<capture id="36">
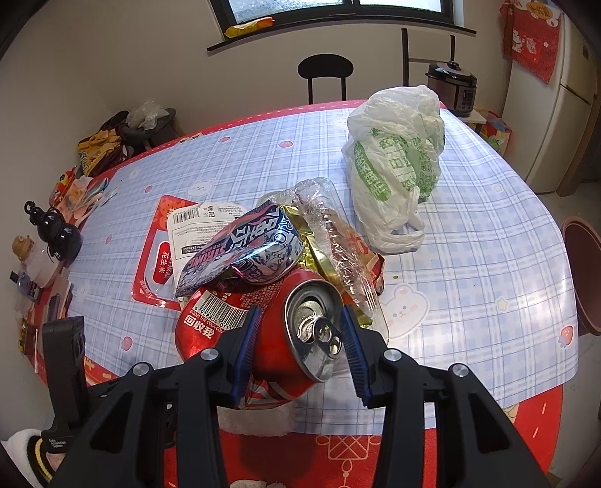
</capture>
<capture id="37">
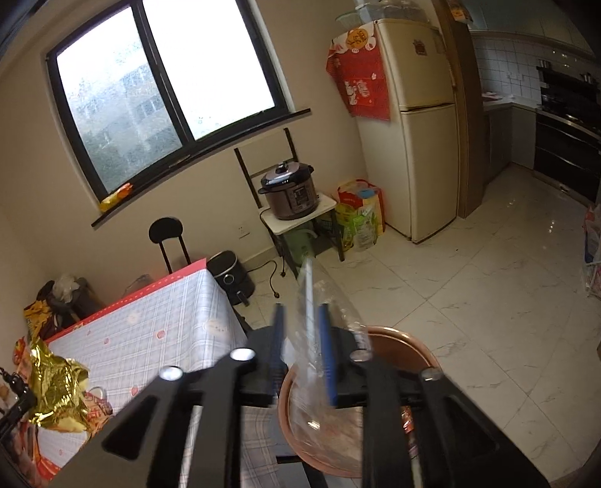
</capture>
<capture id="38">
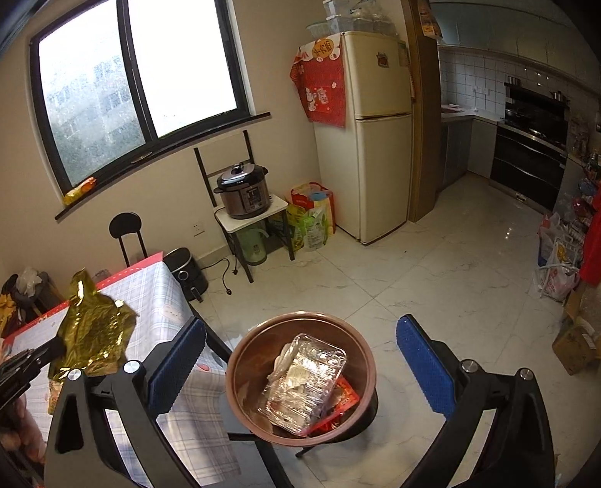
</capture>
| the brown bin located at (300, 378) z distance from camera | 15.1 inches |
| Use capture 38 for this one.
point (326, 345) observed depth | 16.7 inches |
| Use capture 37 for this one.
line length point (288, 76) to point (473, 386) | 75.2 inches |
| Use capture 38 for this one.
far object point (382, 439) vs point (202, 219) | point (202, 219) |
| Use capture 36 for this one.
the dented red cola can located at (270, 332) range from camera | 3.9 inches |
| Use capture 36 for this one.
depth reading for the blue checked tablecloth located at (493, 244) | 9.4 inches |
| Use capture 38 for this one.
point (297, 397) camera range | 14.2 inches |
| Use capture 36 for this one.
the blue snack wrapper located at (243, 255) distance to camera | 6.0 inches |
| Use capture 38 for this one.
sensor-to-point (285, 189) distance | 68.6 inches |
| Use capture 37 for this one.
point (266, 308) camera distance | 55.0 inches |
